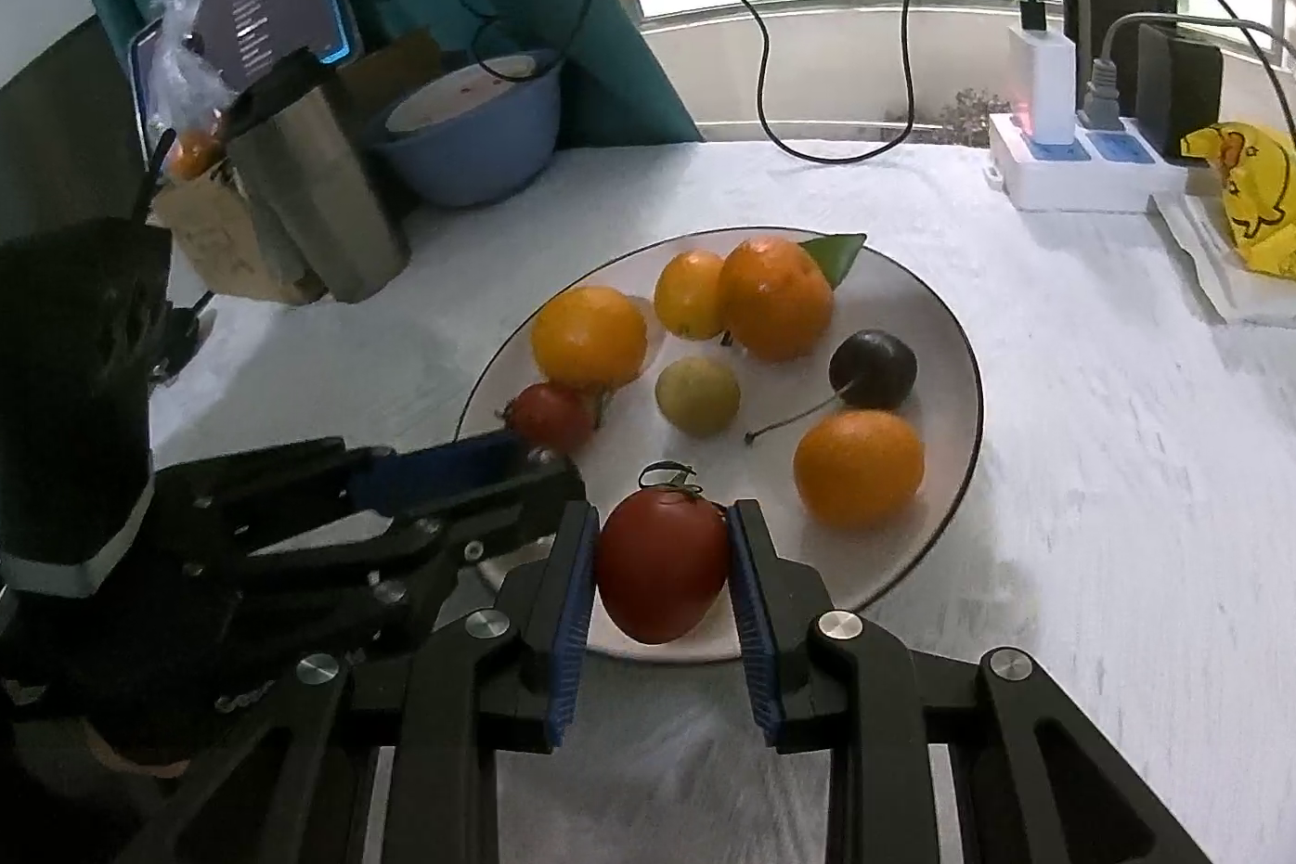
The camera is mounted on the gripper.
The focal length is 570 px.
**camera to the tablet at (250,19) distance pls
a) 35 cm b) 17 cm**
a

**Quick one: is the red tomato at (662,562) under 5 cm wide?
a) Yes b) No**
a

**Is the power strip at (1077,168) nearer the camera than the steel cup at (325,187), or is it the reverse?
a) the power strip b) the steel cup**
a

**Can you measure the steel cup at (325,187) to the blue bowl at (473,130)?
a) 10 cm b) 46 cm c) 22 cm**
a

